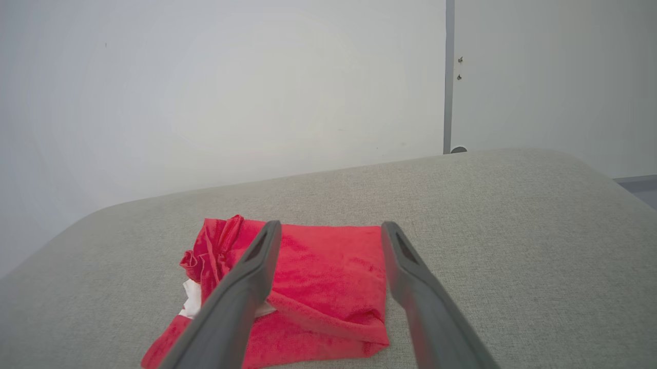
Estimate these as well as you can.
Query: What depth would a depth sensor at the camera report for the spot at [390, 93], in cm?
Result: 60.6 centimeters
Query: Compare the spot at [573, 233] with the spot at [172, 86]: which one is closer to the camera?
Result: the spot at [573, 233]
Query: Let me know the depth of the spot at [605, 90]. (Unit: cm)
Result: 55.7 centimeters
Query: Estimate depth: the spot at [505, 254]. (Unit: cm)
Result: 25.0 centimeters
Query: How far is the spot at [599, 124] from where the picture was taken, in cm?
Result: 59.4 centimeters
